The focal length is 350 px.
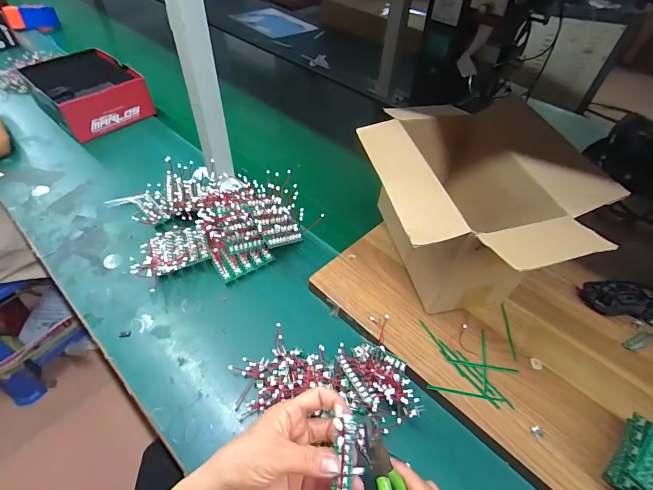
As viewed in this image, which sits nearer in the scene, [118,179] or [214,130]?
[214,130]

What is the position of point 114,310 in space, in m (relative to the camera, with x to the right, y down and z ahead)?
(-0.306, 0.094, 0.511)

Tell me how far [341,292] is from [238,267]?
0.17m

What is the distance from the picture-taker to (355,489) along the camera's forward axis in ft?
0.92

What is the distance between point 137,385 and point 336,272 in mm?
303

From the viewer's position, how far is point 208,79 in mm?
552

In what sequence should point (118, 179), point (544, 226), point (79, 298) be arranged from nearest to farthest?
1. point (544, 226)
2. point (79, 298)
3. point (118, 179)

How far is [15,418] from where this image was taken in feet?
3.54

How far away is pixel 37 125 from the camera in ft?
2.75

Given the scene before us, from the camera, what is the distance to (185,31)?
494 mm

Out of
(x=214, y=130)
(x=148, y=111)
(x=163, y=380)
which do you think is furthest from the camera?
(x=148, y=111)

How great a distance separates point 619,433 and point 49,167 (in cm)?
102.9

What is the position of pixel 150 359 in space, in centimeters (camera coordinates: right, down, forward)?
(-23.3, 15.2, 47.1)

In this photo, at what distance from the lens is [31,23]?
120.3cm

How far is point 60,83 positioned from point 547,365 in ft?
3.83

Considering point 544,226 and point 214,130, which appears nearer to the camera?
point 544,226

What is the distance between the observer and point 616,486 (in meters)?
0.35

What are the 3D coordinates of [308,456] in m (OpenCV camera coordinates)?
(-0.014, 0.167, 0.280)

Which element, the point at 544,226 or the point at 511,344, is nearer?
the point at 544,226

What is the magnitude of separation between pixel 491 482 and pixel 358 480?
7.57 inches

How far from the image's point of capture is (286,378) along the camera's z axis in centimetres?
42.4

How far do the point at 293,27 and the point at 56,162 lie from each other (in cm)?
99.0

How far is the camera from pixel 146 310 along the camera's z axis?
0.51 meters
